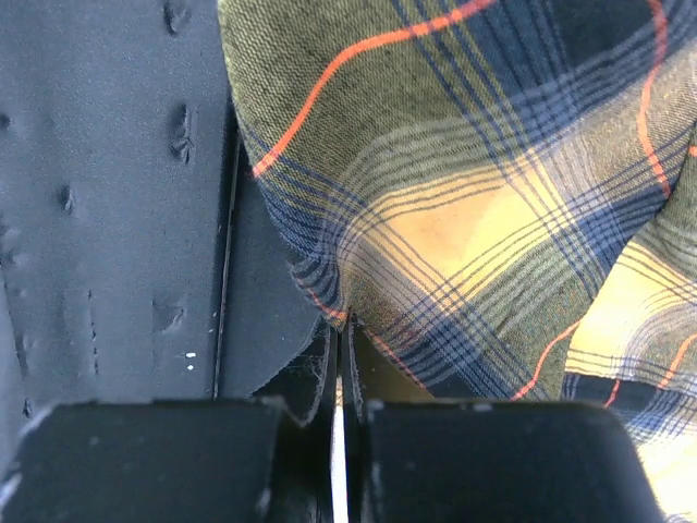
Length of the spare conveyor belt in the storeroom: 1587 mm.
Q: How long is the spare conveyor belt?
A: The spare conveyor belt is 1587 mm long.
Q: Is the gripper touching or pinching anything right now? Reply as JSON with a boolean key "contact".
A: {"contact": true}
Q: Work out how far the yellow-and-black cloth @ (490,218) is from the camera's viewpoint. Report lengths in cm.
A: approximately 13.1 cm
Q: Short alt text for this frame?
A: Gripper pinching plaid fabric
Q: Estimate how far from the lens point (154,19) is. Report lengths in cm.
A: approximately 9.8 cm
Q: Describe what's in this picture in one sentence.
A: A dark gripper pinches the edge of a yellow, blue and olive plaid cloth with orange stripes, next to a dark, dented surface.
